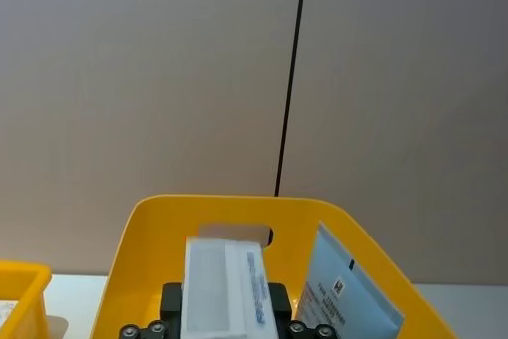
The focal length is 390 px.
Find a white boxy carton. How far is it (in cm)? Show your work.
Position in the image: (224, 304)
Endpoints: (182, 309), (272, 309)
Span in pixels = 272 − 182 = 90 px
Actual span ≈ 3.5 cm
Distance from the camera = focal length × actual span ÷ span in pixels = 390 × 3.5 ÷ 90 = 15.2 cm
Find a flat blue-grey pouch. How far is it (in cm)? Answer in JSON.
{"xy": [348, 311], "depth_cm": 17.6}
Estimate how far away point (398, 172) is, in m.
0.414
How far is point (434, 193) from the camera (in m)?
0.425
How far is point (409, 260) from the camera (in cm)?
46.3
